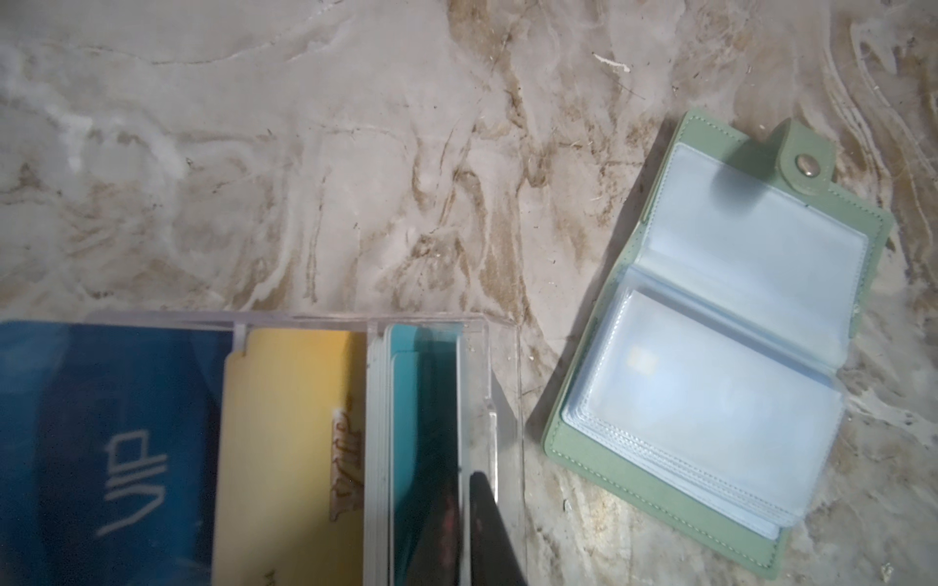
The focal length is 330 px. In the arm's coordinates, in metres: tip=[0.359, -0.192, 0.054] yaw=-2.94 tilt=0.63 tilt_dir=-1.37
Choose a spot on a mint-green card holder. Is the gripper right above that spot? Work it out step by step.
Mint-green card holder: pixel (695, 416)
Spot straight below the gripper: (459, 456)
Gap right in the image ≈ 0.093 m
Gap up in the image ≈ 0.016 m
Image right, in the arm's axes = (cos(yaw), sin(yaw)) = (cos(-2.94), sin(-2.94)) = (-0.980, -0.200)
Image up, in the arm's axes = (-sin(yaw), cos(yaw)) = (0.200, -0.980)
Move = gap right × image right + gap up × image up = 0.093 × (-0.980, -0.200) + 0.016 × (0.200, -0.980) = (-0.088, -0.034) m
New position = tip + move = (0.359, -0.192) + (-0.088, -0.034) = (0.271, -0.226) m
Length of the move = √((-0.088)² + (-0.034)²) = 0.094 m
Lined up (within 0.02 m)? 0.094 ≥ 0.02, so no
